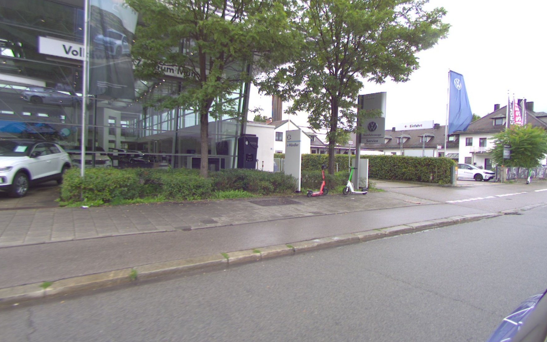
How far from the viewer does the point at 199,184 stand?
9.77m

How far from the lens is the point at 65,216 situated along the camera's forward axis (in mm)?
6748

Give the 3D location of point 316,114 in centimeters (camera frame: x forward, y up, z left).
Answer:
(1675, 296, -233)

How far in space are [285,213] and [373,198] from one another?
5.46m

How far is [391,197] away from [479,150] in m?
47.6

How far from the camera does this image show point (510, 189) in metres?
19.1

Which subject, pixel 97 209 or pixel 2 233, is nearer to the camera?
pixel 2 233

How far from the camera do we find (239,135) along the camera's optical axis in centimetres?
1684

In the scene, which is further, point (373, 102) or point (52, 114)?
point (52, 114)

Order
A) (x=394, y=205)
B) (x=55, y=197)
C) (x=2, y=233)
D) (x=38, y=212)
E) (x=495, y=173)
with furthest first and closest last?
(x=495, y=173)
(x=394, y=205)
(x=55, y=197)
(x=38, y=212)
(x=2, y=233)

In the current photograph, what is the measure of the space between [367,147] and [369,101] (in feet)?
190

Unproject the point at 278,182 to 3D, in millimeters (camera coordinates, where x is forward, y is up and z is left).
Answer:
(12538, -435, -185)

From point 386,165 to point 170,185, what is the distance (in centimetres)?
1755

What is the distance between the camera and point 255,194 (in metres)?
11.1

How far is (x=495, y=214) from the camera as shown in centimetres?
1029

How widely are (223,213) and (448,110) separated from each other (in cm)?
1740

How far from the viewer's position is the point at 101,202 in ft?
26.7

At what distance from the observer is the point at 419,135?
209ft

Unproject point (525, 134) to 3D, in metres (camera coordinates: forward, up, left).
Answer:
(25.43, 2.80, -20.36)

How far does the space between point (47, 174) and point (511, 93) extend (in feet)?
115

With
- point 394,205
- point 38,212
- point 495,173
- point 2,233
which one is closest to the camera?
point 2,233

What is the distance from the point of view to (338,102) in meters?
14.0
